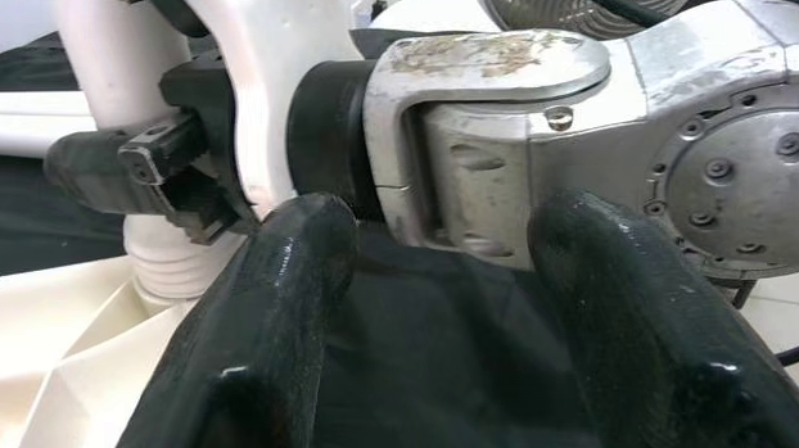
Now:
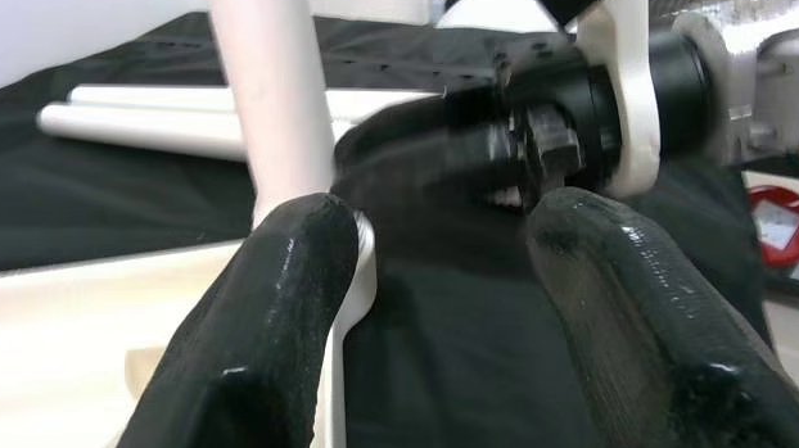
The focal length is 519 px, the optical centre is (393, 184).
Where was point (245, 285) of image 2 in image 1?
on the gripper
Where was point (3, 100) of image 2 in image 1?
out of view
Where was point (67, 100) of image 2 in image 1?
out of view
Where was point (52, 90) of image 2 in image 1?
out of view
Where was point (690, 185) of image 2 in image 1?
hidden
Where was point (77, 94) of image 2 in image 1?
out of view
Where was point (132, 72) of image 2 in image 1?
[13, 76]
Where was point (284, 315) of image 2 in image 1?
on the gripper
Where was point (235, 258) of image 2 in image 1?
on the gripper
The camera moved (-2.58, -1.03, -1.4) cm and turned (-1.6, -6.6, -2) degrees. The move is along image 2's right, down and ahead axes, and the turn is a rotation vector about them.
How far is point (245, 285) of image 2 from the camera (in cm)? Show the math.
Match in image 1: it moves with the camera, so can't triangulate
Estimated depth ≈ 6.4 cm
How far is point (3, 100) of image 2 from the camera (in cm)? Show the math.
Match in image 1: out of view, so can't triangulate
Estimated depth ≈ 45.4 cm
